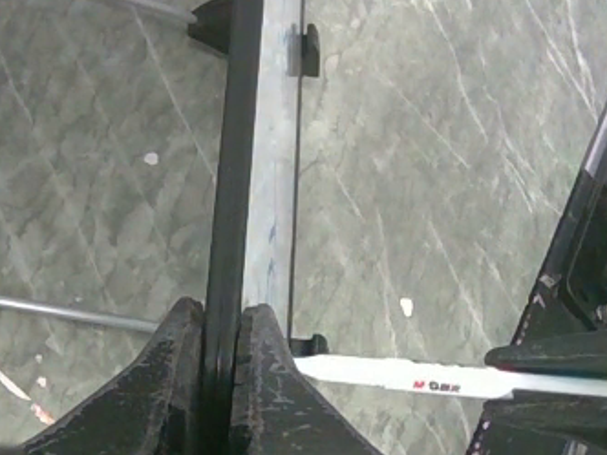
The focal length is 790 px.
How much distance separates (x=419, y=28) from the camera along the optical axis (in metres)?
0.512

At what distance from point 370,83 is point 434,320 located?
142 mm

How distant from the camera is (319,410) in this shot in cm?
9.4

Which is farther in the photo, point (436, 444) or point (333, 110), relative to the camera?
point (333, 110)

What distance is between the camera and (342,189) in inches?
16.59

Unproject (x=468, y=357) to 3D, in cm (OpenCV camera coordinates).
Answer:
(9.1, 7.2, 44.2)

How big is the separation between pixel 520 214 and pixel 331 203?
0.162 metres

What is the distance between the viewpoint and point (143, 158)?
349 millimetres

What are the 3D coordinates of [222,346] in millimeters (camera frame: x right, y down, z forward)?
(-12, 18, 119)

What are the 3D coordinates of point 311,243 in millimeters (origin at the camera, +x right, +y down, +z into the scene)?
(3, 8, 396)

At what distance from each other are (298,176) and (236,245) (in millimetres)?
279

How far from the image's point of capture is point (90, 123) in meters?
0.337

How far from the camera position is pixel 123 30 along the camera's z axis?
0.363 metres

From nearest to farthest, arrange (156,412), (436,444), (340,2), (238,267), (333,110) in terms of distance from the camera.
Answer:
(156,412) < (238,267) < (436,444) < (333,110) < (340,2)

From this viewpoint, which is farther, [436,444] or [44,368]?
[436,444]

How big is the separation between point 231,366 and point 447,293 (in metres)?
0.345

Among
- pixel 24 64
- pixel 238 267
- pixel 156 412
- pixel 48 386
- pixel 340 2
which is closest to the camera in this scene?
pixel 156 412

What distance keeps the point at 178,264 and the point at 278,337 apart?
8.86 inches

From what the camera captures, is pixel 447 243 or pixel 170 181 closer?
pixel 170 181

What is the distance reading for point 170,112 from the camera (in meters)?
0.366

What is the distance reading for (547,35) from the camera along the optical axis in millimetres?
614

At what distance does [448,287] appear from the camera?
450 mm

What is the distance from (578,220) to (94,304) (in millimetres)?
363
